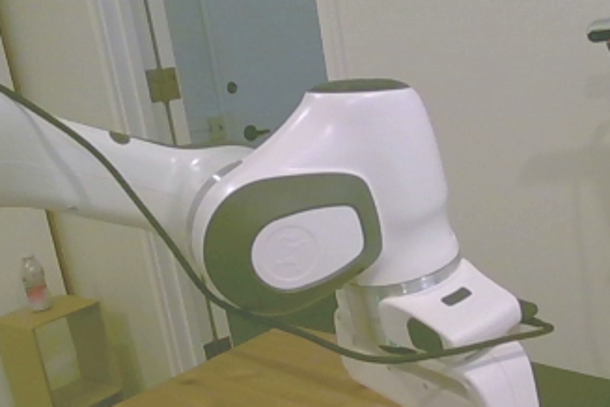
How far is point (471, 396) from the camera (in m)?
0.49
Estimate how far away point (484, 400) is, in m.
0.47
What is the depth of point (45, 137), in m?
0.46
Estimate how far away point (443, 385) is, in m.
0.51
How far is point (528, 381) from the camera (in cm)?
48.4
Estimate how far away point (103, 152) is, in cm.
48.9
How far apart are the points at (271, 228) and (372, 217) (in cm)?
6.5
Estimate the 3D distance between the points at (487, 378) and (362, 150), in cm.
16.4
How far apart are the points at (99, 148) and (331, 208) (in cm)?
17.2
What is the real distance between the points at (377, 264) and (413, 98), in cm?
11.0
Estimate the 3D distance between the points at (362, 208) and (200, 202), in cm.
10.1
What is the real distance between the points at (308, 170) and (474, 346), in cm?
15.0
